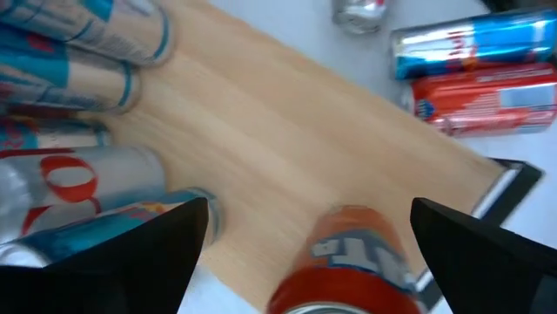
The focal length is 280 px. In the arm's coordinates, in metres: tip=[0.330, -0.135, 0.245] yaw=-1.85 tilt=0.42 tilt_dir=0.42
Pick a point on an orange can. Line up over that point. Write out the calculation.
Orange can: at (356, 256)
Going straight down, the gripper lands at: (334, 181)
Gap right in the picture ~ 0.018 m
Gap up in the picture ~ -0.021 m
Picture right, in the arm's axes = (cos(yaw), sin(yaw)) = (cos(-1.85), sin(-1.85)) = (-0.276, -0.961)
Picture up, in the arm's axes = (-sin(yaw), cos(yaw)) = (0.961, -0.276)
Move = gap right * picture right + gap up * picture up = 0.018 * (-0.276, -0.961) + (-0.021) * (0.961, -0.276) = (-0.025, -0.012) m
Target = tip + move = (0.330, -0.135) + (-0.025, -0.012) = (0.305, -0.147) m
Distance to move = sqrt((-0.025)**2 + (-0.012)**2) = 0.028 m
Lined up already (within 0.02 m)? 0.028 >= 0.02, so no
